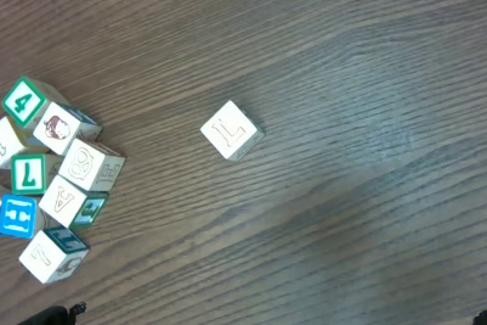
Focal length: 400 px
### What does the green-lettered cube at (33,167) measure across? (Unit: cm)
3

### What's the depth of the green-lettered cube at (33,167) in this frame? (Unit: cm)
30

